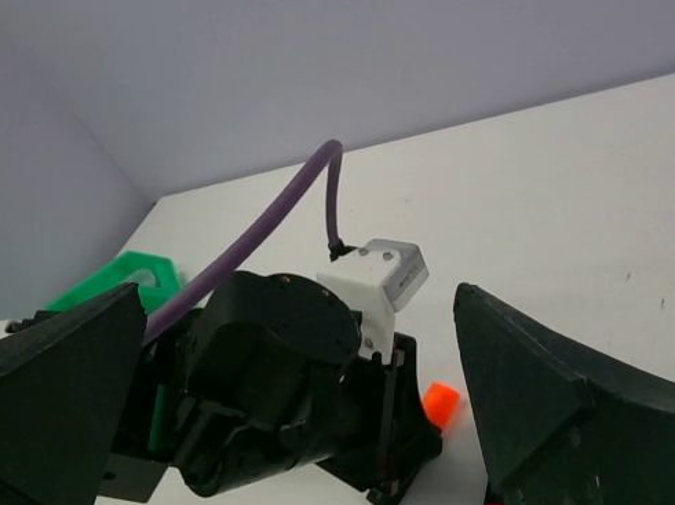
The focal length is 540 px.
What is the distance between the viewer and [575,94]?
0.663 meters

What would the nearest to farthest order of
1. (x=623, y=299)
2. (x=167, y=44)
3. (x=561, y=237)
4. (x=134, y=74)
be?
(x=623, y=299) < (x=561, y=237) < (x=167, y=44) < (x=134, y=74)

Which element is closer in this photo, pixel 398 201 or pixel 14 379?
pixel 14 379

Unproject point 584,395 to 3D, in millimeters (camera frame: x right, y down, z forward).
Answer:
(35, 21, 79)

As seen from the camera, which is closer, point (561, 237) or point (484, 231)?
point (561, 237)

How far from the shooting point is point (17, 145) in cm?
87.3

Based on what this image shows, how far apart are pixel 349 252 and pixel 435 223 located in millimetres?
283

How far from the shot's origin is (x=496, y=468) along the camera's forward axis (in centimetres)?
11.7

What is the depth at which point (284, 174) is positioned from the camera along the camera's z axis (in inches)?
34.53

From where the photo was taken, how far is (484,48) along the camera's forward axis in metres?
0.655

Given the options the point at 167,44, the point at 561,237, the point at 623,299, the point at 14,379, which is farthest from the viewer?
the point at 167,44

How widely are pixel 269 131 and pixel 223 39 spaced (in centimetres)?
16.1

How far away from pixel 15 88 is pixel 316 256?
62.6 cm

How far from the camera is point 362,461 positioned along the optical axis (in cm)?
34.1

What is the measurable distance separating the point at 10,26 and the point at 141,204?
386 millimetres

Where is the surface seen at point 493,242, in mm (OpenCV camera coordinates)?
(156, -10, 545)

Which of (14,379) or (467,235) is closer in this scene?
(14,379)

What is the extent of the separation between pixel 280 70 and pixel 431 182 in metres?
0.282

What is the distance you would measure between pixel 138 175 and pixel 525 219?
0.773 metres

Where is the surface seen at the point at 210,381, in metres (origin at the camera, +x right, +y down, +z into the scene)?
(-0.057, 0.057, 0.240)

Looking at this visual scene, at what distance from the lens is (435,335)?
496 millimetres

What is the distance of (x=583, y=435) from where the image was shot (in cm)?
8.0

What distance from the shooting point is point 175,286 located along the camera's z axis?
2.333 feet
